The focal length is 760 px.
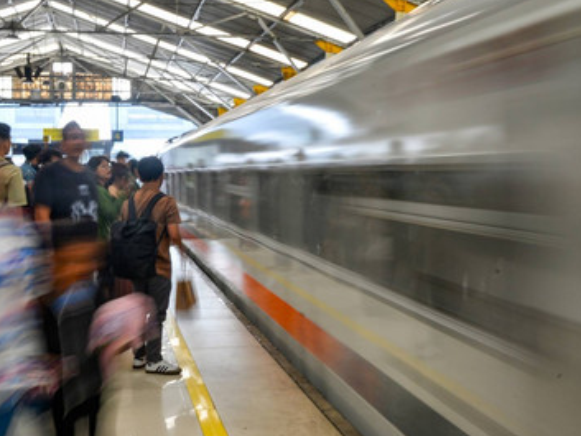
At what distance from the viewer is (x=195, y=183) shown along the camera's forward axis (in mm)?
12989

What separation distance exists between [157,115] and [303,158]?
123ft

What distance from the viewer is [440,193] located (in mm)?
2938

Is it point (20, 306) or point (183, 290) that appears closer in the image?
point (20, 306)

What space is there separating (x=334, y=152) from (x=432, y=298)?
1495 millimetres

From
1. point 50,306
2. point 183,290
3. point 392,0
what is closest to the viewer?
point 50,306

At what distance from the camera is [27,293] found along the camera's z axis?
2.65 m

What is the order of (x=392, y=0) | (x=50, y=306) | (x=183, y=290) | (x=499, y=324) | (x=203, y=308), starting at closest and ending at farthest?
(x=499, y=324)
(x=50, y=306)
(x=183, y=290)
(x=203, y=308)
(x=392, y=0)

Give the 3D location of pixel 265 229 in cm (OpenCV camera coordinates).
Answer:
(-22, 10, 665)

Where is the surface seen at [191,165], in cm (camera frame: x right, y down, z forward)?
(-171, -91, 1316)

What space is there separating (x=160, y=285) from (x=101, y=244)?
194 centimetres

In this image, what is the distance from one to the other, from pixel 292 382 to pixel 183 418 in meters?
1.11

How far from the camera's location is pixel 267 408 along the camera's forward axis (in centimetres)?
508

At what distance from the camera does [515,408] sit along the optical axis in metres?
2.32

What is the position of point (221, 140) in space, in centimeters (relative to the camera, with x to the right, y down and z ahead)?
(-85, -94, 928)

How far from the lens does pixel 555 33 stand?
2.19 metres

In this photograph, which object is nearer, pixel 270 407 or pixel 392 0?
pixel 270 407

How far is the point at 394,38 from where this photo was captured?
12.5 feet

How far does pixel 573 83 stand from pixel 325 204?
2643 mm

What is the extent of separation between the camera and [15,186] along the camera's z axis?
4.57m

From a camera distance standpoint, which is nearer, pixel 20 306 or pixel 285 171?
pixel 20 306

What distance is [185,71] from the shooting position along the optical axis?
31.6 metres

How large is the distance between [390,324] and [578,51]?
1728 millimetres
